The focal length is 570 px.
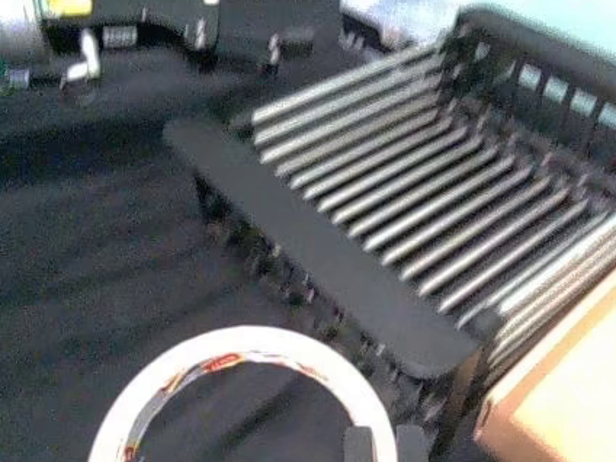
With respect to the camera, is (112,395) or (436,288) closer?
(112,395)

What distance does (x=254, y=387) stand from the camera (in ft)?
1.008

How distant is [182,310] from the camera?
0.350 metres

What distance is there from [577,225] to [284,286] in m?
0.202

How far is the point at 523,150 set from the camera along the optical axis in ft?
1.405

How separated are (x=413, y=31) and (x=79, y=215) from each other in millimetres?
316

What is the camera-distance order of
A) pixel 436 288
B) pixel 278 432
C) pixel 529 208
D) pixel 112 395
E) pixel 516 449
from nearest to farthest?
pixel 516 449
pixel 278 432
pixel 112 395
pixel 436 288
pixel 529 208

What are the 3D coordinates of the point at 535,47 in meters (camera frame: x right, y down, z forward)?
(0.158, -0.128, 0.391)

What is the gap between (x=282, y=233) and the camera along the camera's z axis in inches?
10.52

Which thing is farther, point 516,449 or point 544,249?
point 544,249

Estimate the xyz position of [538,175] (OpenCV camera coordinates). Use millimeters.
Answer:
(168, -41, 407)

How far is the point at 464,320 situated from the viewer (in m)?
0.235

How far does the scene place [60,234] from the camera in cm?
40.8

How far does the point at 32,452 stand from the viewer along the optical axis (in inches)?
11.32

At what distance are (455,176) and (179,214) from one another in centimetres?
19.9

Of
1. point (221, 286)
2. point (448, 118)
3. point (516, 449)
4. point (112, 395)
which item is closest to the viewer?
point (516, 449)

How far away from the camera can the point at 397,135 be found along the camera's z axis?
45.2cm

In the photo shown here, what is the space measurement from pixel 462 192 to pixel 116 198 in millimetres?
250

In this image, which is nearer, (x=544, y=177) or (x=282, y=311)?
(x=282, y=311)

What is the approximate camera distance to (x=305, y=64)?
57.4 centimetres

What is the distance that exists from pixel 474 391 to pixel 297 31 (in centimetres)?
23.7

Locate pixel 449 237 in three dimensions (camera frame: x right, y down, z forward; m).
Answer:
(0.094, 0.004, 0.374)

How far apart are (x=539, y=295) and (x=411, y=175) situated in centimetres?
17.8
